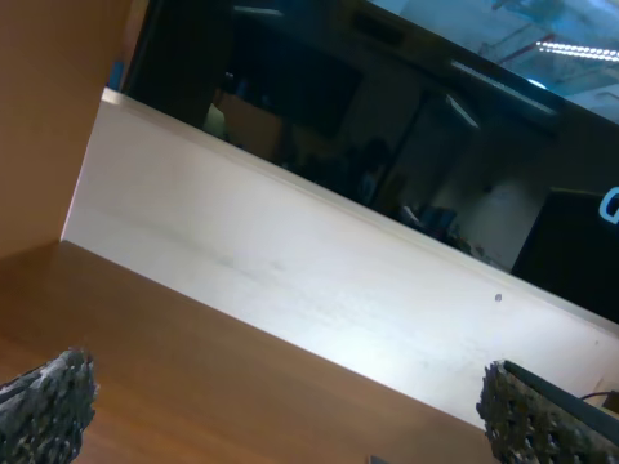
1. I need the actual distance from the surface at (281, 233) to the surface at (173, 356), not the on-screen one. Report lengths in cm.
37.7 cm
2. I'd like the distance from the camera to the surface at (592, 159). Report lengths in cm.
102.3 cm
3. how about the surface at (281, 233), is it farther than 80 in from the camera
No
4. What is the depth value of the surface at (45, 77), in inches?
28.9 in
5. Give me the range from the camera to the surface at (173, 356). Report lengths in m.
0.777 m
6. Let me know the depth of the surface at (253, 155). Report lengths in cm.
99.9 cm
